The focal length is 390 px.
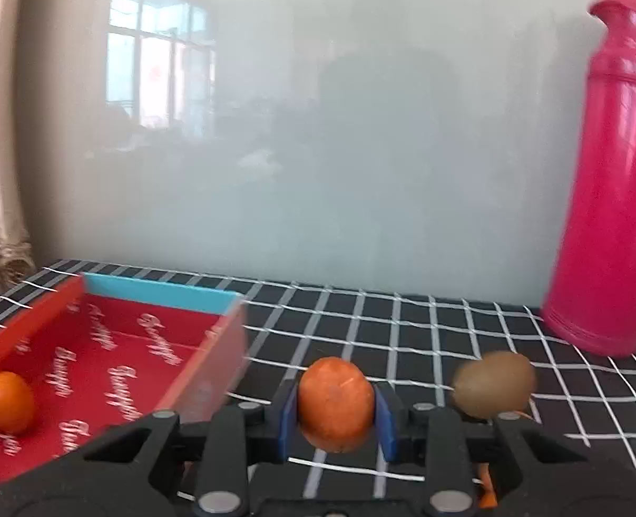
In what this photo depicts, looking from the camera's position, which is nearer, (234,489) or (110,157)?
(234,489)

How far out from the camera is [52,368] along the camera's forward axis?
0.271 meters

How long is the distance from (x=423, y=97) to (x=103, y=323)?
40.6cm

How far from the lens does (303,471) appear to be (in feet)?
0.687

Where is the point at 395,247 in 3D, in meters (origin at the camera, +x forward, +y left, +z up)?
(0.459, -0.092, 0.014)

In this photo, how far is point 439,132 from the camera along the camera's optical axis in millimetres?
408

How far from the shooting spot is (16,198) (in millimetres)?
487

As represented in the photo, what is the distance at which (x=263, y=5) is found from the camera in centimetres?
39.5

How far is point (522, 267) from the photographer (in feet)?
1.419

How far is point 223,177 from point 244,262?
0.371 feet

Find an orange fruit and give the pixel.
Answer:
[335, 403]

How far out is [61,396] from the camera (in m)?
0.242

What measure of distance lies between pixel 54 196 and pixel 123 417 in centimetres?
48.1

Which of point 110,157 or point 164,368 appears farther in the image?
point 110,157

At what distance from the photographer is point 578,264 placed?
1.105ft

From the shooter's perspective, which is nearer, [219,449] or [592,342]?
[219,449]

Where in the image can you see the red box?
[114,360]

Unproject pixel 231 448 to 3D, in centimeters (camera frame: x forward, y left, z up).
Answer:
(7.1, 1.8, -3.8)

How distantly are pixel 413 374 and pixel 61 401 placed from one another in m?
0.283
